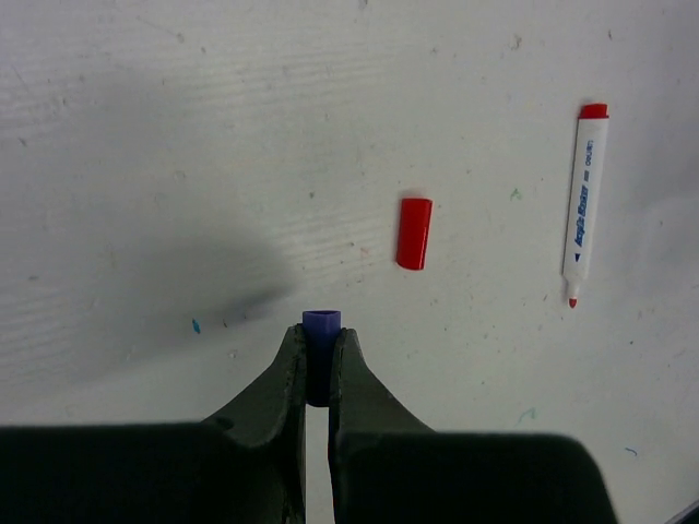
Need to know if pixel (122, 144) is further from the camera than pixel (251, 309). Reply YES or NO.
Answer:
NO
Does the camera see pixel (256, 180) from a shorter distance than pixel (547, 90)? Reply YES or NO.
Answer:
YES
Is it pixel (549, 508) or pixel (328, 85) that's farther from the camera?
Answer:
pixel (328, 85)
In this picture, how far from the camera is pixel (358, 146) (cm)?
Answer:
16.8 centimetres
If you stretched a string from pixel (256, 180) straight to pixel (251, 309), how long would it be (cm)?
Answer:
5.1 centimetres
